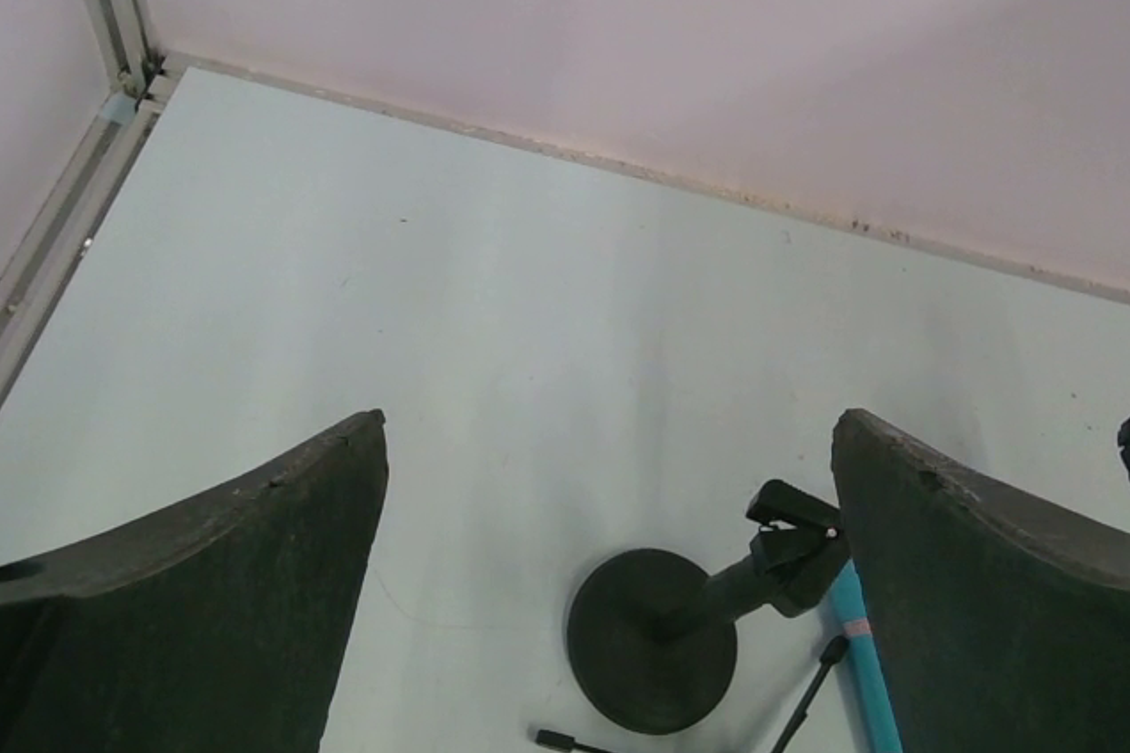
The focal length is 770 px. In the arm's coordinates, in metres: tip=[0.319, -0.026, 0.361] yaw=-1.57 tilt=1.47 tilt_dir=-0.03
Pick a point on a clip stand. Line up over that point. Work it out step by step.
Clip stand: at (651, 634)
Going straight down, the gripper lands at: (440, 701)
Gap right in the image ≈ 0.122 m
Gap up in the image ≈ 0.040 m
Image right, in the arm's axes = (cos(yaw), sin(yaw)) = (cos(-1.57), sin(-1.57)) = (0.001, -1.000)
Image up, in the arm's axes = (-sin(yaw), cos(yaw)) = (1.000, 0.001)
Move = gap right * image right + gap up * image up = 0.122 * (0.001, -1.000) + 0.040 * (1.000, 0.001) = (0.040, -0.122) m
Target = tip + move = (0.319, -0.026) + (0.040, -0.122) = (0.359, -0.148) m
Distance to move = sqrt(0.040^2 + (-0.122)^2) = 0.128 m
Lined up already (within 0.02 m)? 0.128 >= 0.02, so no
